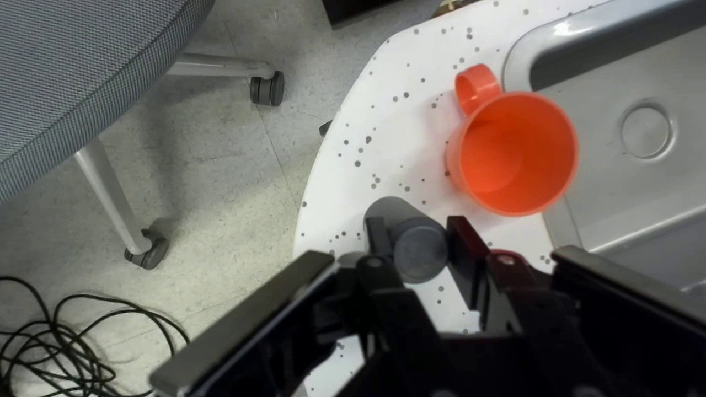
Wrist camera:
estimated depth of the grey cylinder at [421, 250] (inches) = 6.1
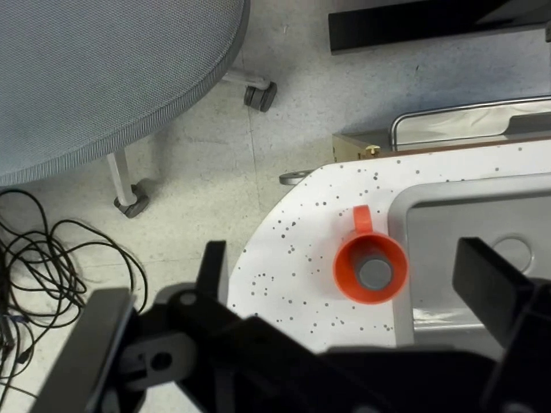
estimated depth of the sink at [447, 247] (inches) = 16.4
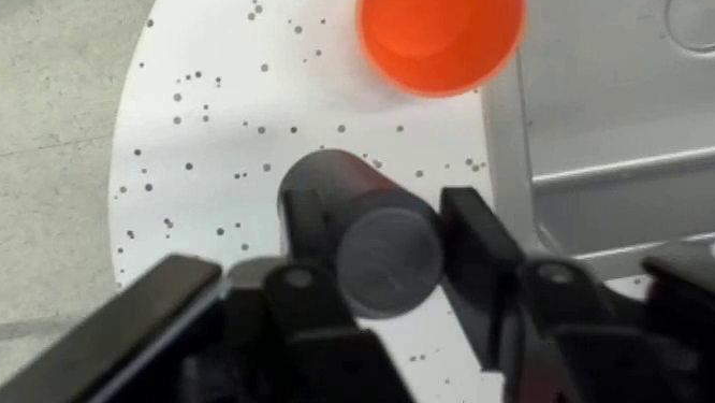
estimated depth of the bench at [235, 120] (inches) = 12.1
